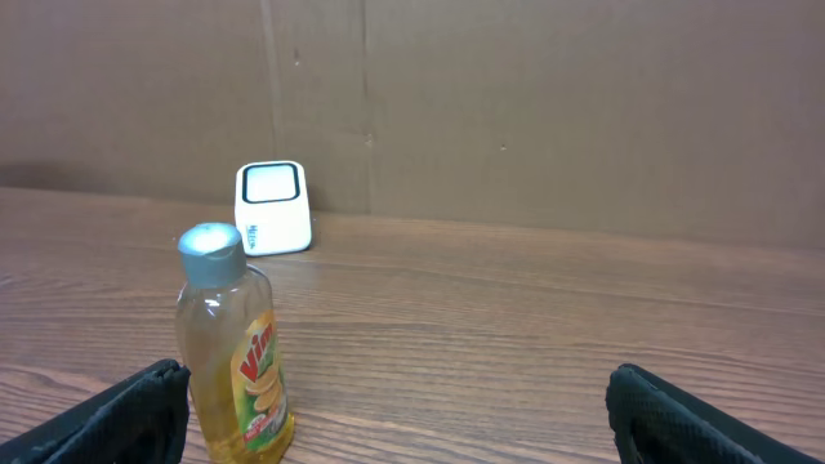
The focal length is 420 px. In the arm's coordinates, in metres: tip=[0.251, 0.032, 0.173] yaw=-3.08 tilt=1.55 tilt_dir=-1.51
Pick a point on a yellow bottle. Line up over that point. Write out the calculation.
Yellow bottle: at (224, 324)
Going straight down, the gripper lands: below the image
Error right in the image ≈ -0.099 m
Error up in the image ≈ 0.108 m
Image right, in the arm's axes = (cos(yaw), sin(yaw)) = (cos(-3.08), sin(-3.08)) = (-0.998, -0.062)
Image up, in the arm's axes = (-sin(yaw), cos(yaw)) = (0.062, -0.998)
Move = error right × image right + error up × image up = -0.099 × (-0.998, -0.062) + 0.108 × (0.062, -0.998) = (0.105, -0.102) m
Target = tip + move = (0.251, 0.032) + (0.105, -0.102) = (0.356, -0.070) m
Distance to move = √(0.105² + (-0.102)²) = 0.146 m
Lined up before moving (within 0.02 m)? 0.146 ≥ 0.02, so no
